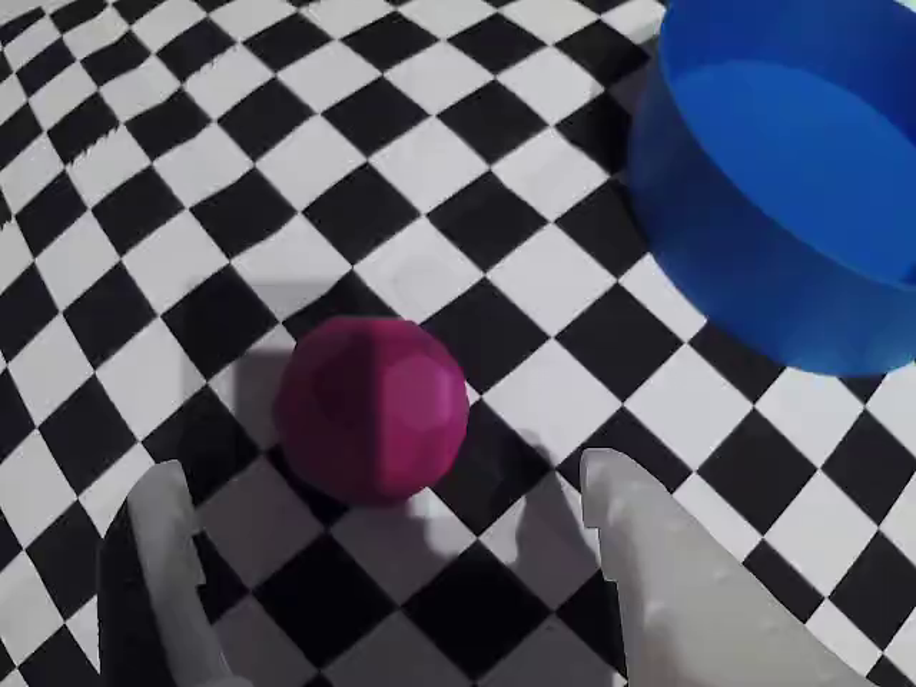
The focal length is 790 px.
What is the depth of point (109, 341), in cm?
15.2
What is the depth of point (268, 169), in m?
0.17
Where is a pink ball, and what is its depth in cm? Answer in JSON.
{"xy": [369, 408], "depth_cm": 11.9}
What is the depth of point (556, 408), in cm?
15.4
